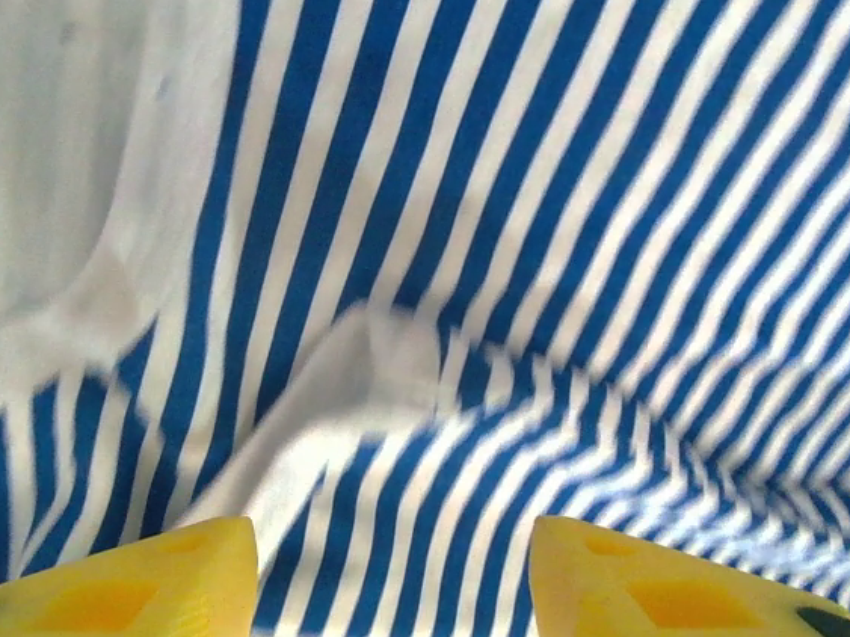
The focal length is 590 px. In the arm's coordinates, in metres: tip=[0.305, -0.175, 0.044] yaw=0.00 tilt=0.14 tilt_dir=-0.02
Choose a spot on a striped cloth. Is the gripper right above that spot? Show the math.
Striped cloth: pixel (577, 175)
Spot straight below the gripper: (371, 438)
Gap right in the image ≈ 0.037 m
Gap up in the image ≈ 0.051 m
Image right, in the arm's axes = (cos(yaw), sin(yaw)) = (cos(0.00), sin(0.00)) = (1.000, 0.000)
Image up, in the arm's axes = (-sin(yaw), cos(yaw)) = (0.000, 1.000)
Move = gap right * image right + gap up * image up = 0.037 * (1.000, 0.000) + 0.051 * (0.000, 1.000) = (0.037, 0.051) m
New position = tip + move = (0.305, -0.175) + (0.037, 0.051) = (0.342, -0.124) m
Length of the move = sqrt(0.037^2 + 0.051^2) = 0.063 m
Lined up (within 0.02 m)? 0.063 >= 0.02, so no
